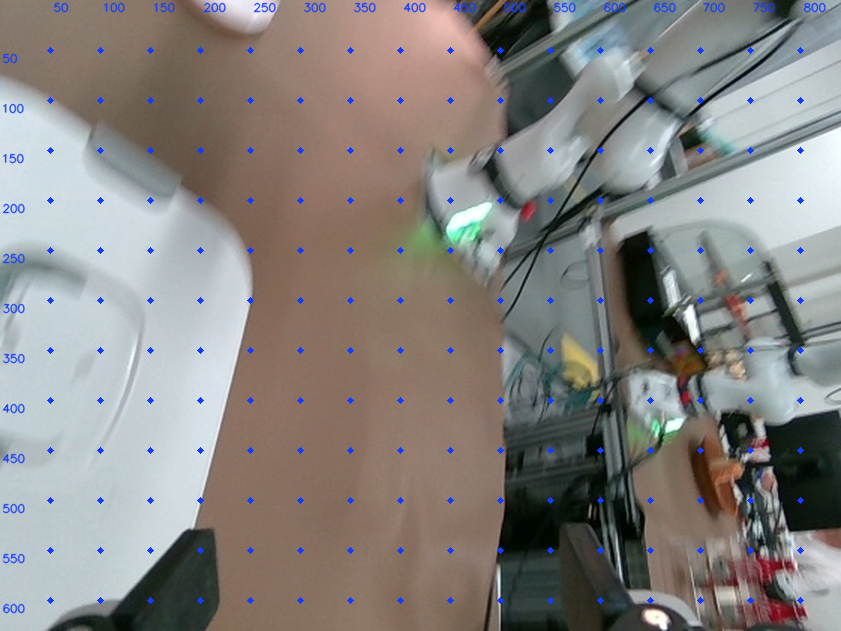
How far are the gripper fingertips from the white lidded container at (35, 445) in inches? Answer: 10.1 in
